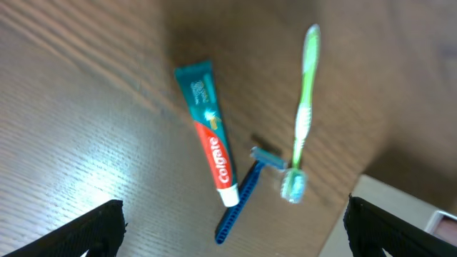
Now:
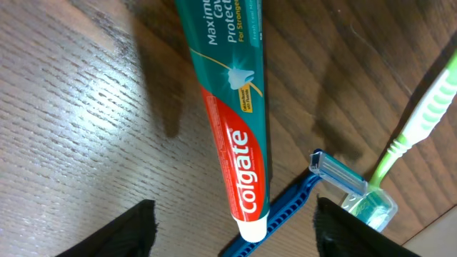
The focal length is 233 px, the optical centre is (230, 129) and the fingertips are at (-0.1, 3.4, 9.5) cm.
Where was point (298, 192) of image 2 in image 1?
[252, 175]
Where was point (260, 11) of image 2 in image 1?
[214, 89]
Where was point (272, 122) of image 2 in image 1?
[230, 137]
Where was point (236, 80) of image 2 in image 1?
[208, 116]
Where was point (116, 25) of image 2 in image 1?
[159, 103]
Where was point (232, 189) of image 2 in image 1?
[214, 169]
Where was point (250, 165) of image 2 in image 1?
[221, 154]
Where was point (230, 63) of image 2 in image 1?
[205, 110]
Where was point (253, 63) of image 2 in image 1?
[214, 108]
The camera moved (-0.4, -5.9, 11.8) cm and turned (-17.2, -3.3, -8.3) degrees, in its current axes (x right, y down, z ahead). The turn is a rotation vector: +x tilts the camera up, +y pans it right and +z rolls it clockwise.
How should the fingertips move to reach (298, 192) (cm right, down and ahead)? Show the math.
In image 1: (252, 175)
Lens distortion: small
With the camera's turn undone = (252, 175) rotated by (17.2, 3.3, 8.3) degrees = (263, 108)
Shift in y = 108 − 192 = -84 px
Pixels from centre = 108 − 129 = -21 px
Depth = (focal length × move down − pixels from centre × move ahead) ÷ shift = (233 × (-5.9) − (-21) × 11.8) ÷ (-84) = (-1374.7 − (-247.8)) ÷ (-84) = -1126.9 ÷ (-84) = 13.4 cm
Right of the camera = (x − centre x) × depth ÷ focal length = (298 − 230) × 13.4 ÷ 233 = 3.9 cm
Down from the camera = (y − centre y) × depth ÷ focal length = (192 − 129) × 13.4 ÷ 233 = 3.6 cm
Offset = (right, down, depth) − fingertips = (3.9, 3.6, 13.4) − (-0.1, 3.4, 9.5) = (4.0, 0.2, 3.9) cm
Between the fingers? no
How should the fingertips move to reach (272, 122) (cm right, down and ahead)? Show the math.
In image 1: (230, 137)
Lens distortion: small
With the camera's turn undone = (230, 137) rotated by (17.2, 3.3, 8.3) degrees = (248, 67)
Shift in y = 67 − 122 = -55 px
Pixels from centre = 67 − 129 = -62 px
Depth = (focal length × move down − pixels from centre × move ahead) ÷ shift = (233 × (-5.9) − (-62) × 11.8) ÷ (-55) = (-1374.7 − (-731.6)) ÷ (-55) = -643.1 ÷ (-55) = 11.7 cm
Right of the camera = (x − centre x) × depth ÷ focal length = (272 − 230) × 11.7 ÷ 233 = 2.1 cm
Down from the camera = (y − centre y) × depth ÷ focal length = (122 − 129) × 11.7 ÷ 233 = -0.4 cm
Offset = (right, down, depth) − fingertips = (2.1, -0.4, 11.7) − (-0.1, 3.4, 9.5) = (2.2, -3.8, 2.2) cm
Between the fingers? no
